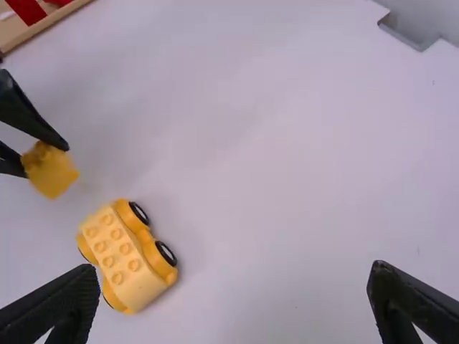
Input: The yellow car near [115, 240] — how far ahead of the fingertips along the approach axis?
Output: Around 0.114 meters to go.
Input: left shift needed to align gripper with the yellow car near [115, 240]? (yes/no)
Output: yes
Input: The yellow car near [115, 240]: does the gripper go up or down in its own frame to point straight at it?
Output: Move down.
